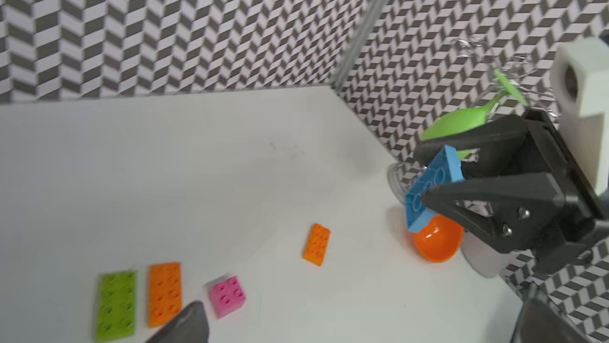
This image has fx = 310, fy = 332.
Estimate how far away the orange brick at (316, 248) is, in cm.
48.6
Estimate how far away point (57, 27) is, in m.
0.434
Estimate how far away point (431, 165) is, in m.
0.231
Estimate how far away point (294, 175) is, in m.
0.602
